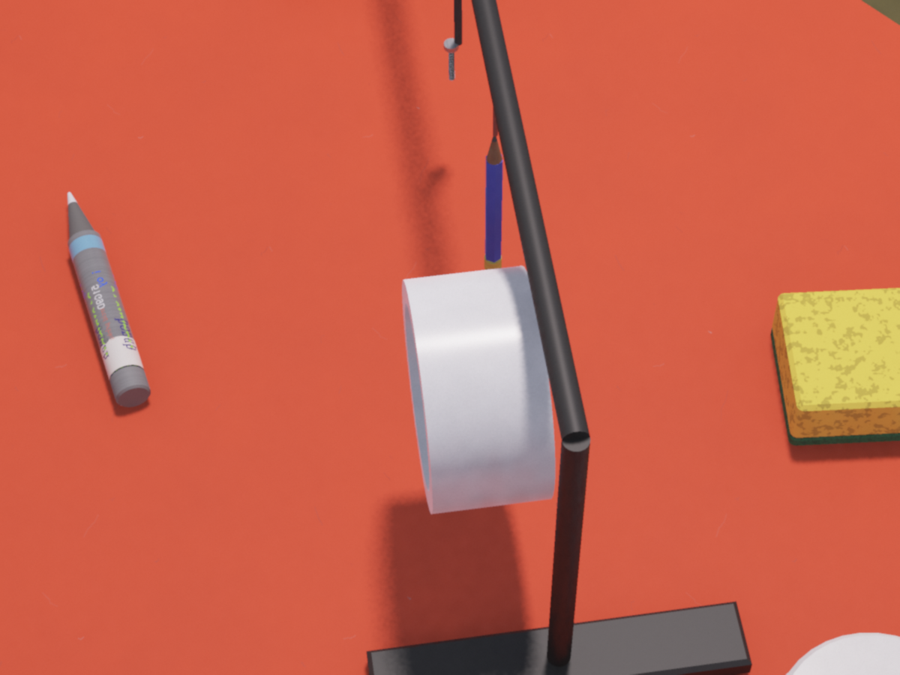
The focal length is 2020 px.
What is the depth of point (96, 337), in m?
0.947
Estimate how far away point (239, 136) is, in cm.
102.8
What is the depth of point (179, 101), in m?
1.042
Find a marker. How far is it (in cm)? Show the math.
Pixel: (106, 310)
Endpoints: (85, 304), (118, 294)
Span in the image = √((118 - 85)² + (304 - 294)²) = 34 px
Real span ≈ 1.6 cm
Distance from the camera = focal length · real span / span in the image = 2020 · 1.6 / 34 = 95.1 cm
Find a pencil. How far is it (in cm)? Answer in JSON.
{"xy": [493, 206], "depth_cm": 87.8}
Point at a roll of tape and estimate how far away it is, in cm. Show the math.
Pixel: (478, 389)
Endpoints: (465, 272), (494, 505)
Span in the image = √((494 - 465)² + (505 - 272)²) = 235 px
Real span ≈ 9.2 cm
Distance from the camera = focal length · real span / span in the image = 2020 · 9.2 / 235 = 79.1 cm
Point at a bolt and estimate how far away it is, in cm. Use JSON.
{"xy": [451, 49], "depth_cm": 95.4}
